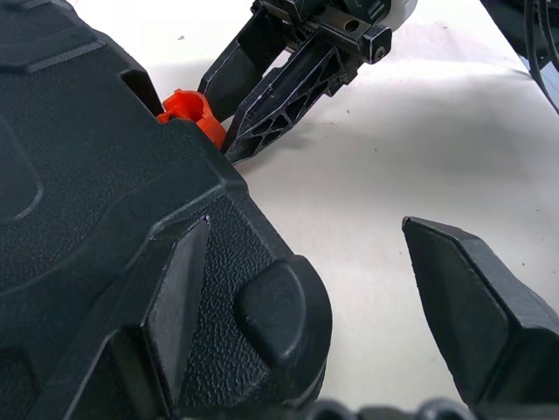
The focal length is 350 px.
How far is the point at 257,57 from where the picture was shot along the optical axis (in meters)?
0.188

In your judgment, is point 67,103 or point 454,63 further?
point 454,63

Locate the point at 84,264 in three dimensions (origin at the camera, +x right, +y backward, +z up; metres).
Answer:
(-0.056, -0.098, -0.015)

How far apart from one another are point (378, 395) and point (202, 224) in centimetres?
8.9

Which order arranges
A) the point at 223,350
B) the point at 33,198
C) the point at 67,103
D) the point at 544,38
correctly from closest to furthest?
the point at 223,350
the point at 33,198
the point at 67,103
the point at 544,38

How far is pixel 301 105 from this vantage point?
0.166m

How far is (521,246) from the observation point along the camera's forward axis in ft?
0.550

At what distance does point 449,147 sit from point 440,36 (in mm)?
125

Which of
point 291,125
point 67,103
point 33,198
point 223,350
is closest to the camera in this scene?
point 223,350

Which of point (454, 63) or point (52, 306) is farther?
point (454, 63)

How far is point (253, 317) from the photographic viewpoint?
89 millimetres

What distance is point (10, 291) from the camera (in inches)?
3.62

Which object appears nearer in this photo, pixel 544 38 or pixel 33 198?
pixel 33 198

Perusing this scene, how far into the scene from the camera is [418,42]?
10.26 inches

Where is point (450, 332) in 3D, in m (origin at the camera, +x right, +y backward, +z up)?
(0.039, -0.078, -0.028)

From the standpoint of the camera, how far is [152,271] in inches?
2.80

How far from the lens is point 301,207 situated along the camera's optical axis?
6.54 inches

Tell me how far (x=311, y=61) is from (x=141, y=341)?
0.139m

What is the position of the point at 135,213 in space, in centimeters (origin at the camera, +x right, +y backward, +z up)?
(-4.5, -10.9, -0.1)

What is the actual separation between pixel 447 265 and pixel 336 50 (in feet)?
0.389

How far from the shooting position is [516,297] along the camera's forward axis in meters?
0.064

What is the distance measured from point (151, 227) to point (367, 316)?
0.298 ft
